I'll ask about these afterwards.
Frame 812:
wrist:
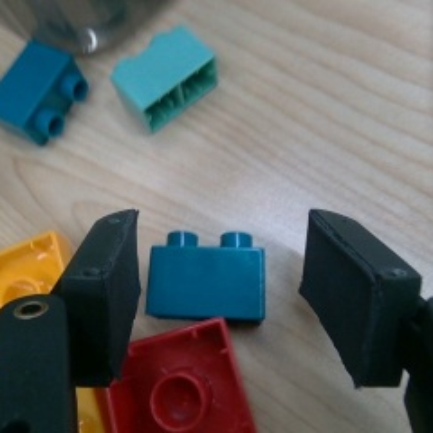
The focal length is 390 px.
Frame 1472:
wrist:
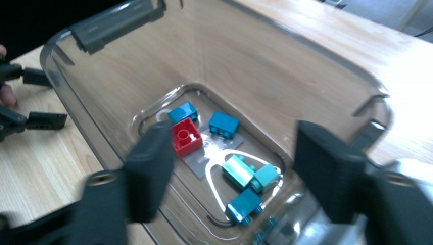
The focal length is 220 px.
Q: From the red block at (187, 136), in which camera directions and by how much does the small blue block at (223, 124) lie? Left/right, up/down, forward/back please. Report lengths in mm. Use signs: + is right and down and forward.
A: [40, -13, 13]
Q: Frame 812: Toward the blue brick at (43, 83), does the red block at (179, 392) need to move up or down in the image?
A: up
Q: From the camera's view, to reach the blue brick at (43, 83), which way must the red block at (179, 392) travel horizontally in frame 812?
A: left
